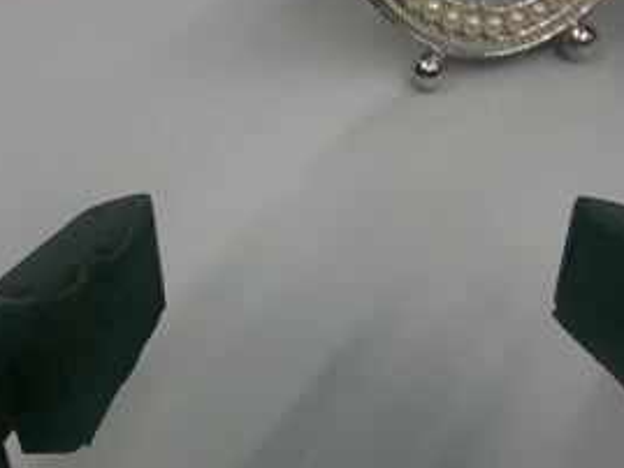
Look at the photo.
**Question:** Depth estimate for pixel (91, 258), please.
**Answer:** 7.6cm

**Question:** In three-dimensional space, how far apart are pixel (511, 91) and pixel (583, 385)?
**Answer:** 10.8cm

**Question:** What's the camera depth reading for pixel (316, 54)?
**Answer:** 20.8cm

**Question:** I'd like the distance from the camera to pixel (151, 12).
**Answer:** 24.2cm

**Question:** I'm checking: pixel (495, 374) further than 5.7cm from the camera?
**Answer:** yep

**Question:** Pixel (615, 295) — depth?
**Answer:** 8.1cm

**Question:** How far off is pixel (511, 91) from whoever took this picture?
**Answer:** 18.2cm

